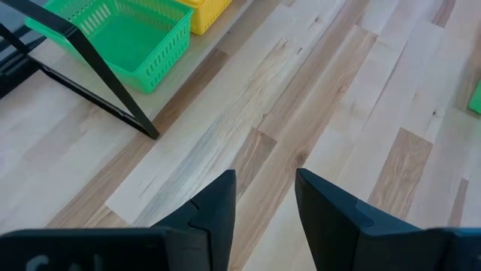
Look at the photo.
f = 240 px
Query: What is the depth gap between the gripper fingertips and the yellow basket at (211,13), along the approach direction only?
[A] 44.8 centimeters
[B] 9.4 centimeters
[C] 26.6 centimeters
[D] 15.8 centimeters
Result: C
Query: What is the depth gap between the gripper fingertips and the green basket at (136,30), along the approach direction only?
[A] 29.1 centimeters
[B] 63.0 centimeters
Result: A
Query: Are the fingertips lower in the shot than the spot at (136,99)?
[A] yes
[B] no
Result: A
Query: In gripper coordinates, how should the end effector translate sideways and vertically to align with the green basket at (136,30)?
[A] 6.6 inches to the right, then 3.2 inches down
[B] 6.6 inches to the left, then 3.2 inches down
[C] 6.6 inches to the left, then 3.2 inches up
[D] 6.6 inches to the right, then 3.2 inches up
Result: C
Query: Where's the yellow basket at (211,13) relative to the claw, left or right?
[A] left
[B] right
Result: A
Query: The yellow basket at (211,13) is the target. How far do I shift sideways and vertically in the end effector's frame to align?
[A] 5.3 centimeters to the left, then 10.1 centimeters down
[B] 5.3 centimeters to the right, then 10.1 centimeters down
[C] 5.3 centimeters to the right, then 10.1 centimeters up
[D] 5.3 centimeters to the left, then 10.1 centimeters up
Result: D
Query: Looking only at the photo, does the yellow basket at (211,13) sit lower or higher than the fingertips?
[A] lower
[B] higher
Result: B
